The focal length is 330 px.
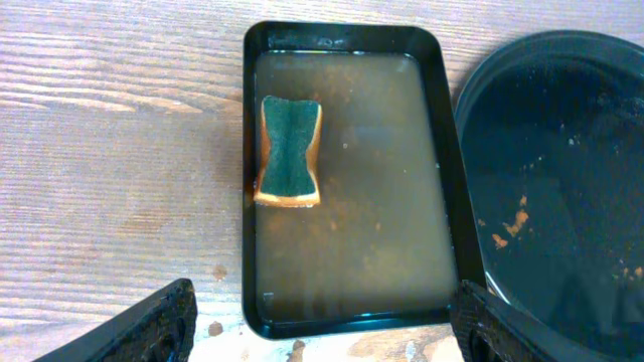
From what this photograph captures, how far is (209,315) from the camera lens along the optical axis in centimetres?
25.7

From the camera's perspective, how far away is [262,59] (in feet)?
1.058

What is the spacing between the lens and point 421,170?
310 mm

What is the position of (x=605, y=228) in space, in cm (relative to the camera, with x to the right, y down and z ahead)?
(27.5, 4.6, 31.7)

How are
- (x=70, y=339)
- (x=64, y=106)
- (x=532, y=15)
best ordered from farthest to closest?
1. (x=532, y=15)
2. (x=64, y=106)
3. (x=70, y=339)

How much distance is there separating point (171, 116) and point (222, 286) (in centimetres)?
16.1

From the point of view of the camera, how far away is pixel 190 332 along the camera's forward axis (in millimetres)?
95

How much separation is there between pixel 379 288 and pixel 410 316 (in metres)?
0.033

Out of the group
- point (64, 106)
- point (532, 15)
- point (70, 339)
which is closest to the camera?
point (70, 339)

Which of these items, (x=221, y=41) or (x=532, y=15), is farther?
(x=532, y=15)

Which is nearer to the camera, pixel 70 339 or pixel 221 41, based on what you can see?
pixel 70 339

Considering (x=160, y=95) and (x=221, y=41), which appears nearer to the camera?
(x=160, y=95)

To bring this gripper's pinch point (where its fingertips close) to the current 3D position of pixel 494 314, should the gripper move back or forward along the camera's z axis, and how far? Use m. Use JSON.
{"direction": "back", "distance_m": 0.023}

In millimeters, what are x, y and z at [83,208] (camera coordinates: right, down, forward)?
(-201, 22, 268)

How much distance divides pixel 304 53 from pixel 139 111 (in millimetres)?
167

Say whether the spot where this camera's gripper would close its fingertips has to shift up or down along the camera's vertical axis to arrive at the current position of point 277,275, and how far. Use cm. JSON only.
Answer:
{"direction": "down", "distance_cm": 4.3}

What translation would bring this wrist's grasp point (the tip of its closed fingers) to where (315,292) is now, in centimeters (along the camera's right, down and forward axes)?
(-0.7, 5.7, 17.3)

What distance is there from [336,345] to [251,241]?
0.354ft

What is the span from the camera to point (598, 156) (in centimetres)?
34.1

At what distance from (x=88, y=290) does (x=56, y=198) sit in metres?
0.082

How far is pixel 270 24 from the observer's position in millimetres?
300

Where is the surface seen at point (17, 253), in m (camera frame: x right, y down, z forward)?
(-0.240, 0.056, 0.253)

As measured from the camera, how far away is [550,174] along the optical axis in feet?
1.075

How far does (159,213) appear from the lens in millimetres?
274

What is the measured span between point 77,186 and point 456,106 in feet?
1.150

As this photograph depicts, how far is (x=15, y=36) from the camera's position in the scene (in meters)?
0.306

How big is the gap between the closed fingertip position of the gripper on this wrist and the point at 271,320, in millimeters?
184
